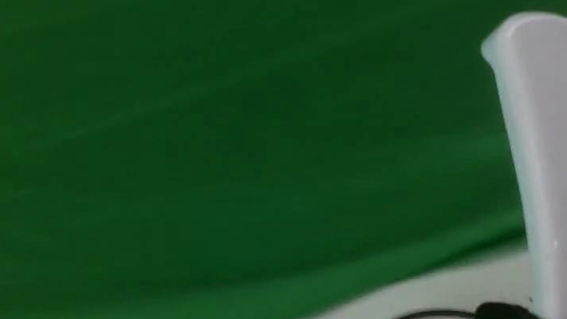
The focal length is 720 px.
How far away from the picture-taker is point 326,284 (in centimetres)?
43.3

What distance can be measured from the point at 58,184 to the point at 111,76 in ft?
0.18

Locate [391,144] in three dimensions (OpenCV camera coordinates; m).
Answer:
(0.062, -0.009, 0.417)

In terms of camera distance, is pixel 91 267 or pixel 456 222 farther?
pixel 456 222

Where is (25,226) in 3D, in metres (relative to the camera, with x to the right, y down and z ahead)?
(-0.113, 0.030, 0.319)

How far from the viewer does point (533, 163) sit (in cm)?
10.9

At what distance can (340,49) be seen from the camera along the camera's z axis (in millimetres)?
363

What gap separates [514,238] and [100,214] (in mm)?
306

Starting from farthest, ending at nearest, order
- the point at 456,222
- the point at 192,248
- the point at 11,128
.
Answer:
1. the point at 456,222
2. the point at 192,248
3. the point at 11,128

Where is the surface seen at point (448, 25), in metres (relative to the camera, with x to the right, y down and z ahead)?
(0.090, -0.073, 0.395)

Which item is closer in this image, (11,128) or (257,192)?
(11,128)

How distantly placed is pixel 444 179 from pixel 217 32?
0.20 m

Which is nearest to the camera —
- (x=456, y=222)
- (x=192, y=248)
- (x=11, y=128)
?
(x=11, y=128)

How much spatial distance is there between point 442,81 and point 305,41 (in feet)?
0.35

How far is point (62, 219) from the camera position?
326 millimetres

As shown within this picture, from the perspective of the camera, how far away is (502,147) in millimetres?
470

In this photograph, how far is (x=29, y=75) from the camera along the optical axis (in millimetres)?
287

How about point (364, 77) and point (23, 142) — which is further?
point (364, 77)

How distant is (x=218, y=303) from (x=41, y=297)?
0.10m

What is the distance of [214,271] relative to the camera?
38.6 cm

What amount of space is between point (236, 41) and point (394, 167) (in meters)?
0.14

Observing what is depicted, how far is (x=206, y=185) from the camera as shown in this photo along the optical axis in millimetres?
359

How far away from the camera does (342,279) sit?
1.436 feet
